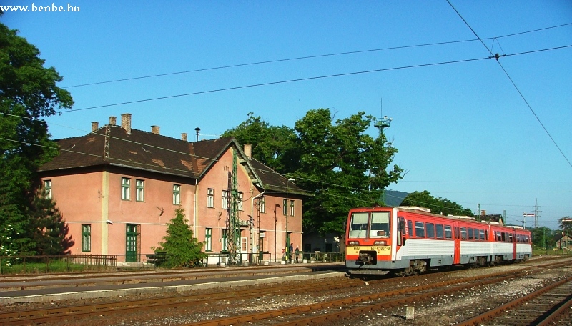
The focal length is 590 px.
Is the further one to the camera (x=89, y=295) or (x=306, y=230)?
(x=306, y=230)

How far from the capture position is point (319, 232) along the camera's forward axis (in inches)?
2185

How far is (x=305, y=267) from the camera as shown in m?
36.4

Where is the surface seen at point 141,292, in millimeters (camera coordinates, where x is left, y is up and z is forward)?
(4440, -3958, 18156)

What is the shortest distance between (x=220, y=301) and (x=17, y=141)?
24.7 metres

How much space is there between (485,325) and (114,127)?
33.2 m

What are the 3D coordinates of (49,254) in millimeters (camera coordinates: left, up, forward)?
(14132, -5452, 35406)

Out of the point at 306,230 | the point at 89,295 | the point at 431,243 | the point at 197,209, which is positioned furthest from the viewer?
the point at 306,230

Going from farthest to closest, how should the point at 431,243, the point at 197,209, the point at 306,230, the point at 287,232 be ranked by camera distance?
1. the point at 306,230
2. the point at 287,232
3. the point at 197,209
4. the point at 431,243

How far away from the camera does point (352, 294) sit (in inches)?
718

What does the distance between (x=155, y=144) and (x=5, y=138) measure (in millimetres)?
11371

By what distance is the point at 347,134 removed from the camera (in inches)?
2117

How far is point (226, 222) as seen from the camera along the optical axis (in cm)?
4525

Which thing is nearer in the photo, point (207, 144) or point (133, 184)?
point (133, 184)

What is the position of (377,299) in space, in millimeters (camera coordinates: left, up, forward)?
(-2629, -3917, 16938)

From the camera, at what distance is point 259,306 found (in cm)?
1517

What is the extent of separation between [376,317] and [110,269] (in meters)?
21.9

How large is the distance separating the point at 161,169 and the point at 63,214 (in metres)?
6.78

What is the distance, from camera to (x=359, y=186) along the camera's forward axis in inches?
2138

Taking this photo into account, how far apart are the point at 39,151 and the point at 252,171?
52.9 ft

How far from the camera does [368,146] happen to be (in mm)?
54344

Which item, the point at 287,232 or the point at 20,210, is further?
the point at 287,232

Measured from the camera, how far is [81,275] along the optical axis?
26.7 metres
